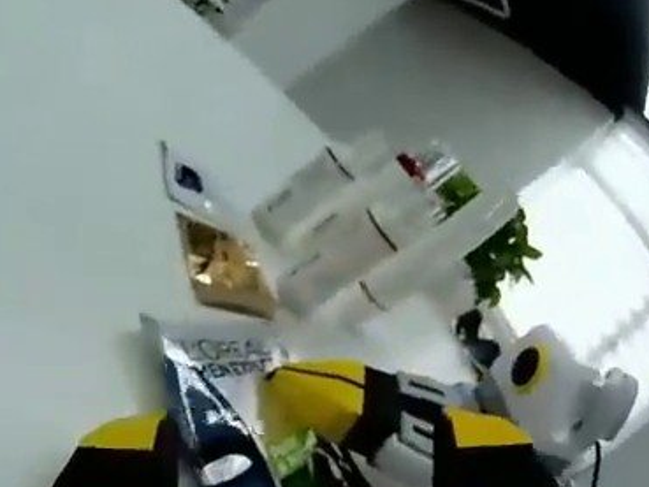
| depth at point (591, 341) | 175.6cm |
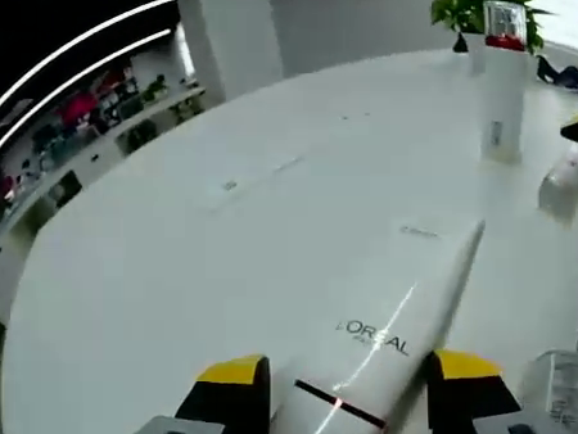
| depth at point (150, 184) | 38.7cm |
